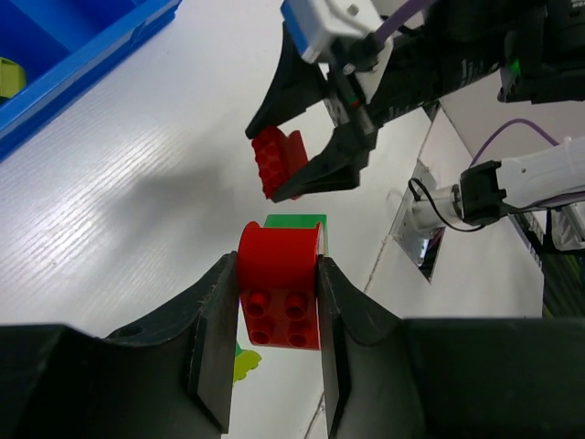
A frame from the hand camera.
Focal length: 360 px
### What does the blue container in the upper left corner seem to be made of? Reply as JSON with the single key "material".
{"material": "plastic"}

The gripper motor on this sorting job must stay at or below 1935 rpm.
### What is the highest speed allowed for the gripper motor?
1935 rpm

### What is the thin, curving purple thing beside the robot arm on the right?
A cable

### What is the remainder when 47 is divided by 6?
The remainder is 5.

### Can you tell if point 562,288 is closer to the camera than the red four-stud brick at 279,293?
no

### nearer the camera? point 356,112 or point 270,162
point 356,112

### Please tell me the depth of point 557,262 as seen from the camera. Use centimeters. Digits only.
374.8

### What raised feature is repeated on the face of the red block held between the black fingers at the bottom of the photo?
Small round studs

### distance from camera to point 165,269? Use centimeters. Digits only.
34.2

